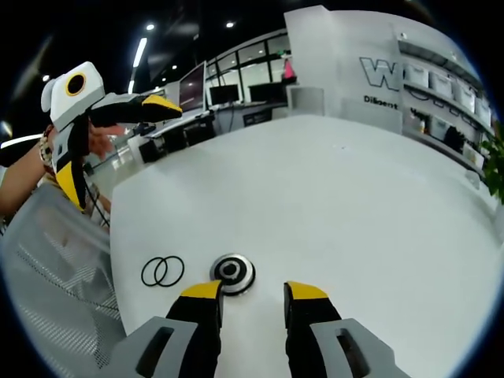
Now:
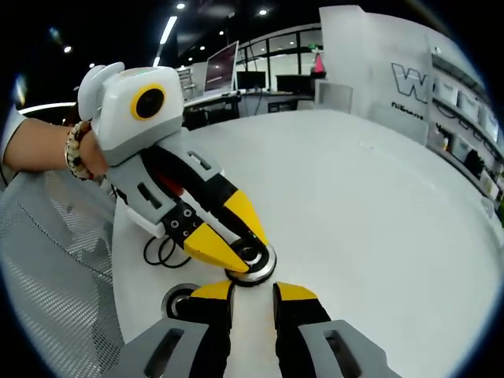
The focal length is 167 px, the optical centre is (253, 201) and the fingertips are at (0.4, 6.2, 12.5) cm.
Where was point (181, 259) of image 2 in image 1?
[175, 277]
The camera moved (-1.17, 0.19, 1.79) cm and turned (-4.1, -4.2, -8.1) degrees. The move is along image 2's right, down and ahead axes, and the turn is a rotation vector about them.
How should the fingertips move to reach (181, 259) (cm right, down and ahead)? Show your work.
Match in image 1: (175, 277)
Lens distortion: too large to triangulate
Depth: about 14.6 cm
Right of the camera: about -7.1 cm
Down from the camera: about 5.7 cm
Offset = (right, down, depth) - fingertips = (-7.1, 5.7, 14.6) - (0.4, 6.2, 12.5) = (-7.5, -0.5, 2.1) cm
Between the fingers? no
